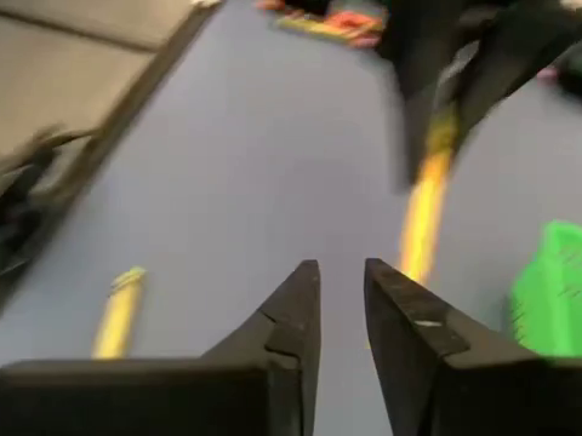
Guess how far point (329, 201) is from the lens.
282 mm
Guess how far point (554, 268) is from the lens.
201 mm
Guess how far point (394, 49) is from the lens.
164 mm
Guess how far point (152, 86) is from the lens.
331 mm
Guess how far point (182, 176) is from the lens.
280 mm
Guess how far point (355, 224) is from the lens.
274 mm
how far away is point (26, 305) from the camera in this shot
215 mm
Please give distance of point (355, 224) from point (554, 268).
120 mm
